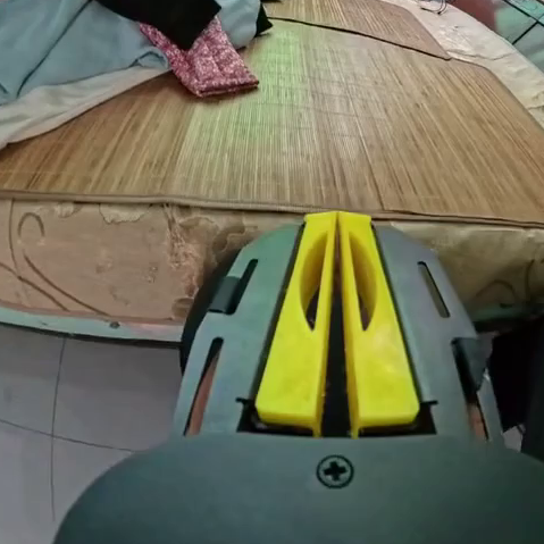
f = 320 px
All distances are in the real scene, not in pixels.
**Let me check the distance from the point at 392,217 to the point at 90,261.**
34cm.

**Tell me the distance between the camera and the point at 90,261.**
33cm.

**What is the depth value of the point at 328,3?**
80cm.

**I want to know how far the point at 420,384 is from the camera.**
7cm.

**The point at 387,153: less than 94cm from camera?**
Yes.

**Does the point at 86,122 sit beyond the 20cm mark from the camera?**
Yes.

